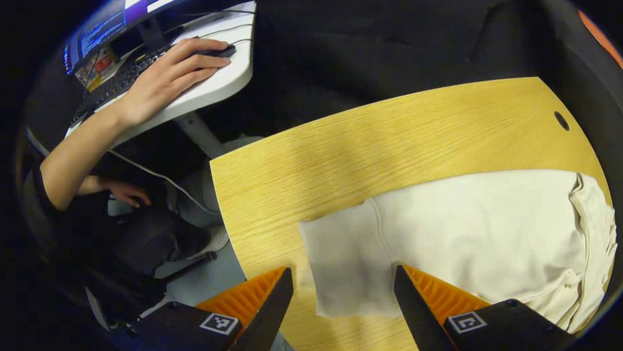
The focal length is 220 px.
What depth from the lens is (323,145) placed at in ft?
0.605

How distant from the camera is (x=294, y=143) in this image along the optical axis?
0.613 feet

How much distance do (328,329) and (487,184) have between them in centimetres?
20.2

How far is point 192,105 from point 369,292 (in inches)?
11.38

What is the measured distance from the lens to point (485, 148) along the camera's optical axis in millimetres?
172

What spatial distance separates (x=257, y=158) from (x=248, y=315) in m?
0.140

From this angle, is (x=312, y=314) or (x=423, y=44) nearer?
(x=312, y=314)

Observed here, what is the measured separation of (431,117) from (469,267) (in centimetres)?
17.1

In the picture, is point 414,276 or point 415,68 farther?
point 415,68

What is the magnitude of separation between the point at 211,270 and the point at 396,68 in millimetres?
1121

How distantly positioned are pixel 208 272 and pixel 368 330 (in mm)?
877

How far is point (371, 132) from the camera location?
18.7 cm

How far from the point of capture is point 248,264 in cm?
14.9

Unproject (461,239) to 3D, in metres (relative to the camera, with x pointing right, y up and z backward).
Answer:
(0.118, -0.059, -0.135)

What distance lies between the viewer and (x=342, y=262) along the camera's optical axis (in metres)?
0.141

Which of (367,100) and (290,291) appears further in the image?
(367,100)

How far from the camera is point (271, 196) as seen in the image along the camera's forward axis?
169 mm

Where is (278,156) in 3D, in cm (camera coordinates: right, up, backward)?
(-2.9, 1.9, -18.3)

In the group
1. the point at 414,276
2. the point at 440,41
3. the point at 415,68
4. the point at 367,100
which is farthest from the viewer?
the point at 367,100

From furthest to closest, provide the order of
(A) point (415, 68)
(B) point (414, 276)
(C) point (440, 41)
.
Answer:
(A) point (415, 68) > (C) point (440, 41) > (B) point (414, 276)

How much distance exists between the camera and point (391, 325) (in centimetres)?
12.1

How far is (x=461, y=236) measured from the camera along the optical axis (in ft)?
0.444

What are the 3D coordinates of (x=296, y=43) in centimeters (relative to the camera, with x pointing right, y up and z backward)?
(-6.5, 45.8, -54.2)
